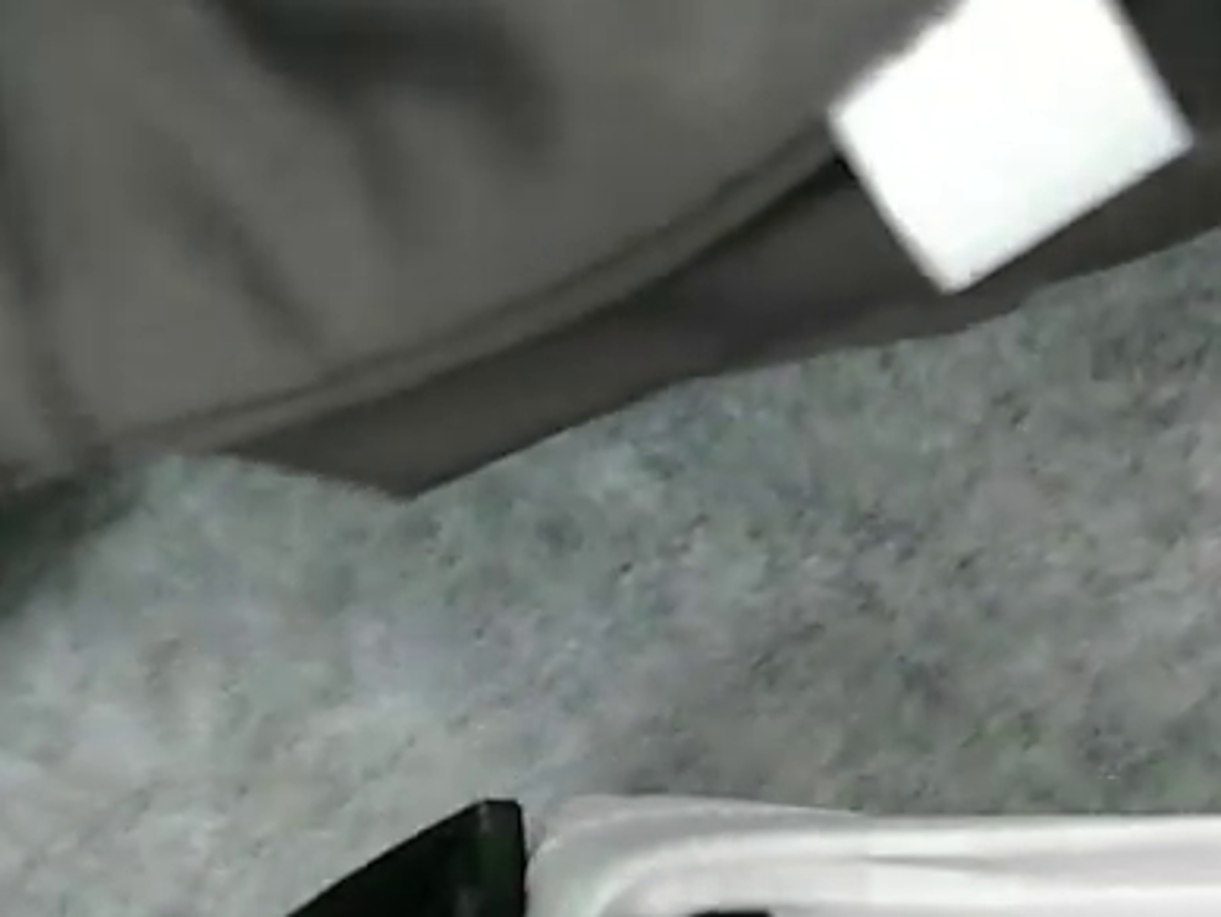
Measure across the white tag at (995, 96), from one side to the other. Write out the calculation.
Physical span ≈ 1.3 cm
Edges: (943, 13), (1072, 217)
Span in the image = √((1072 − 943)² + (217 − 13)²) = 241 px
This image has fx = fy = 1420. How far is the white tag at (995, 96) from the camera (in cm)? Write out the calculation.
Distance from the camera = focal length × physical span / span in the image = 1420 × 1.3 / 241 = 7.7 cm
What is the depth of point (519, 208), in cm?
8.3
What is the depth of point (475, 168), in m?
0.083
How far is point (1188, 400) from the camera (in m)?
0.141
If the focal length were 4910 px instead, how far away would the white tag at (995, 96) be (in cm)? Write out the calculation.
Distance from the camera = focal length × physical span / span in the image = 4910 × 1.3 / 241 = 26.5 cm
